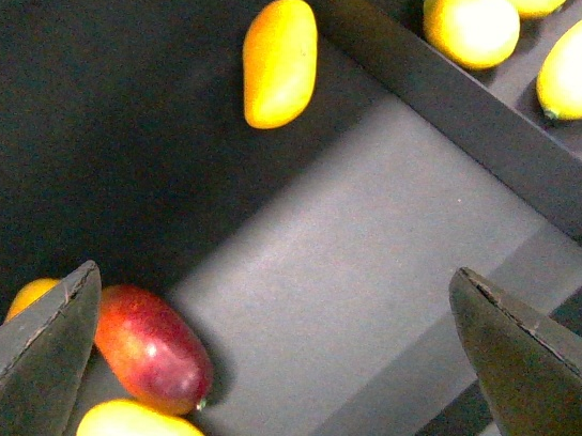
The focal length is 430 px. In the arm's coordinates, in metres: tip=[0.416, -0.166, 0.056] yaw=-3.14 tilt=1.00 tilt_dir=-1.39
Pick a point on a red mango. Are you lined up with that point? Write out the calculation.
Red mango: at (152, 347)
Going straight down, the gripper lands at: (338, 356)
Error right in the picture: about -0.123 m
Error up in the picture: about 0.000 m
Picture right, in the arm's axes = (cos(yaw), sin(yaw)) = (cos(-3.14), sin(-3.14)) = (-1.000, -0.002)
Picture up, in the arm's axes = (-sin(yaw), cos(yaw)) = (0.002, -1.000)
Move = error right * picture right + error up * picture up = -0.123 * (-1.000, -0.002) + 0.000 * (0.002, -1.000) = (0.123, 0.000) m
Target = tip + move = (0.416, -0.166) + (0.123, 0.000) = (0.539, -0.166) m
Distance to move = sqrt(0.123^2 + 0.000^2) = 0.123 m
Lined up (within 0.02 m)? 0.123 >= 0.02, so no
